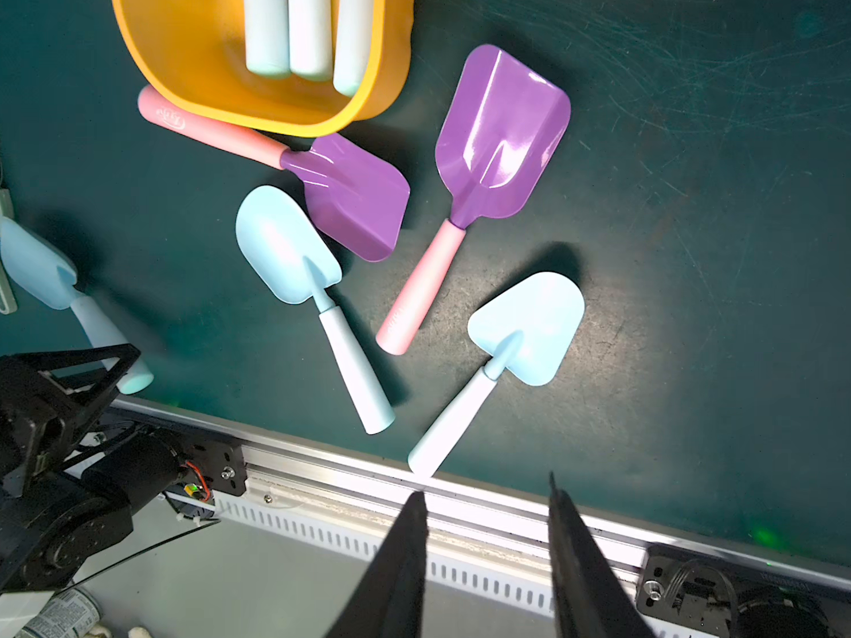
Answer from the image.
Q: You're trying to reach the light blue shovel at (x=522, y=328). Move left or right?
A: right
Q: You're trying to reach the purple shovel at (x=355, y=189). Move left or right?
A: left
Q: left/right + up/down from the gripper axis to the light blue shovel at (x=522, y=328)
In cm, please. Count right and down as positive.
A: [2.9, 5.0]
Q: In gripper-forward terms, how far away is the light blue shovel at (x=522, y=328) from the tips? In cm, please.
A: 17.7
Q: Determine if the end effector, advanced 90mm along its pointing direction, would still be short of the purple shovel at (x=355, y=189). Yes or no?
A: yes
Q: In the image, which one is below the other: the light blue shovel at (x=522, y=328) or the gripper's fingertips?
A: the gripper's fingertips
